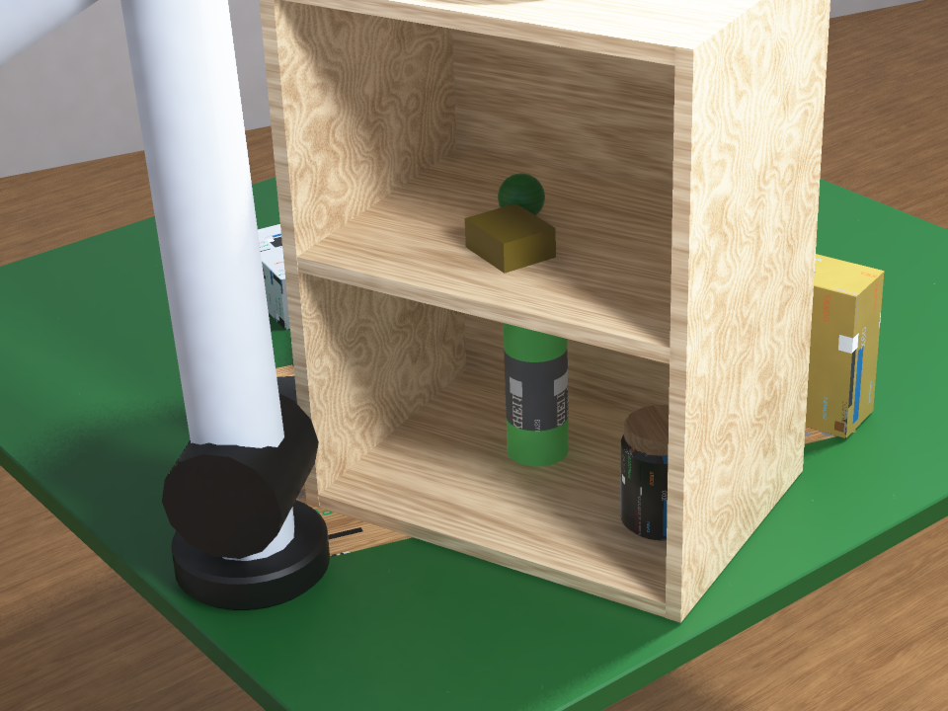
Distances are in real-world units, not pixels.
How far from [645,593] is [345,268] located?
1.259ft

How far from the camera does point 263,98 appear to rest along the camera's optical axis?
496.4 cm

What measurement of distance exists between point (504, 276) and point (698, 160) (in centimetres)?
25.5

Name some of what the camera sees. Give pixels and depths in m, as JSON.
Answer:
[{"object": "block", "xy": [511, 238], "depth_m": 1.608}]

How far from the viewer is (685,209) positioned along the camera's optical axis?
56.03 inches

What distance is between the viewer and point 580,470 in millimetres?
1799

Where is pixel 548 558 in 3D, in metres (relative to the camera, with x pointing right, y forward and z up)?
(0.066, 1.675, -0.181)

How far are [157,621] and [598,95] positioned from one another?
65.44 inches

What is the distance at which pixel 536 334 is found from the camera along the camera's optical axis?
1.739 metres

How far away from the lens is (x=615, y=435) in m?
1.851

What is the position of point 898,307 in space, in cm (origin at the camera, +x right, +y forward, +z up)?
(47.4, 210.1, 5.4)

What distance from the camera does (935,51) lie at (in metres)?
5.317

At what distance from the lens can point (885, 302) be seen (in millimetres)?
2112

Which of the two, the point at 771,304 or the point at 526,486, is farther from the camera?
the point at 526,486

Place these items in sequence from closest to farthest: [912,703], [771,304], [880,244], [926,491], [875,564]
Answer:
[771,304]
[926,491]
[880,244]
[912,703]
[875,564]

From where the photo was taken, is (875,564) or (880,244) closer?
(880,244)

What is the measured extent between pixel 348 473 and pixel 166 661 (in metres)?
1.327

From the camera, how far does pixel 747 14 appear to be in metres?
1.431
